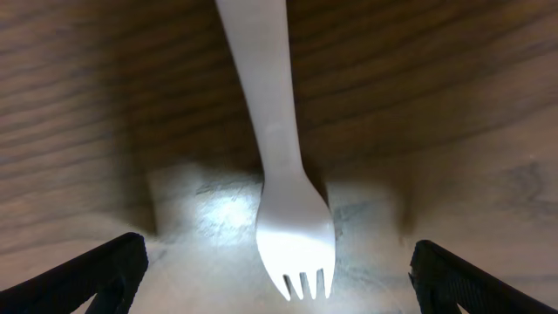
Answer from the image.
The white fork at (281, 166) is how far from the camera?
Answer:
90mm
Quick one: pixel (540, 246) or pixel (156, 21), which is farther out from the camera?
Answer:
pixel (540, 246)
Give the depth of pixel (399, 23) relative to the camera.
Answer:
79mm
